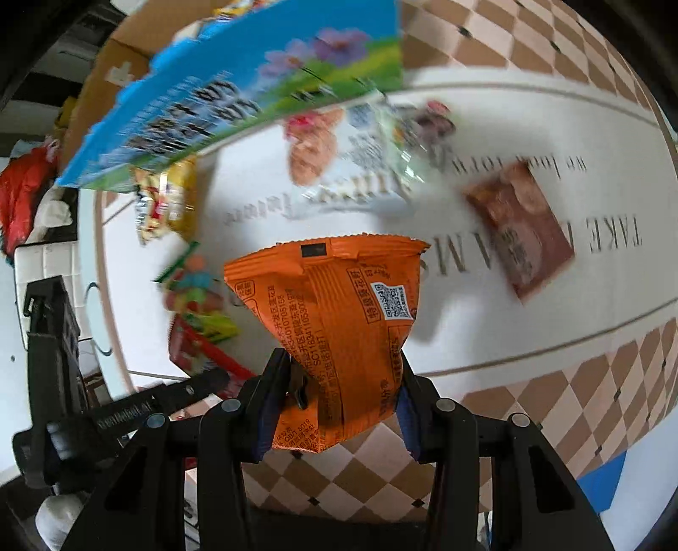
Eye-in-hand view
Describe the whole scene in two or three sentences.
A black gripper holds an orange packet above a table with a white printed surface and a brown-and-cream diamond pattern. Several small, colourful snack packets are scattered on the table. A blue box with flowers printed on its side stands at the top left.

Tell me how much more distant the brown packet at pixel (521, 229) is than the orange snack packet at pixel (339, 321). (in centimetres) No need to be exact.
8 cm

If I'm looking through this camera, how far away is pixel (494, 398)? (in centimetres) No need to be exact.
19 cm

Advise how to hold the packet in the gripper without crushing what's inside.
Grip it gently, using light pressure.

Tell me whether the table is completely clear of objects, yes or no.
No, there are things on it.

